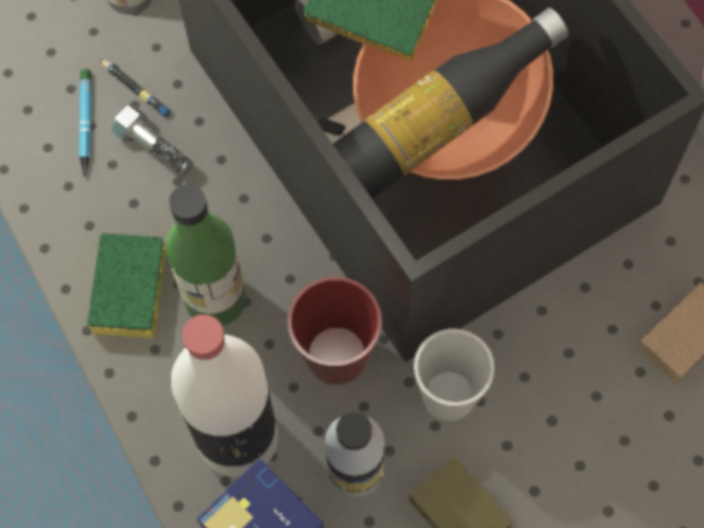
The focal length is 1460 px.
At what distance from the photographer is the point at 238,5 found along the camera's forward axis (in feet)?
4.796

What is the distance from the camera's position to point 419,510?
1.322 m

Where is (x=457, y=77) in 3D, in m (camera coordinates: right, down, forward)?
(0.091, -0.161, 1.268)

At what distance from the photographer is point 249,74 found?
1308 mm

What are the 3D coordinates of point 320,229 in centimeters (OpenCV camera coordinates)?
(-3.0, -3.3, 140.2)

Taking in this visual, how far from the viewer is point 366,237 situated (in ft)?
4.066

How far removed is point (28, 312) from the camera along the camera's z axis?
211.0 centimetres

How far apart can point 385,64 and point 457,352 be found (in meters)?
0.279

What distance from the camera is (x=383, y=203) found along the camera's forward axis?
1.438m

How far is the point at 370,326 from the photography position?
52.46 inches

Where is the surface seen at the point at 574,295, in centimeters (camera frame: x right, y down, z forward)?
(21.3, 3.0, 140.4)

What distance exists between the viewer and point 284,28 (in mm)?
1510

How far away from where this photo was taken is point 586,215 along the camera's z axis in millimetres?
1314
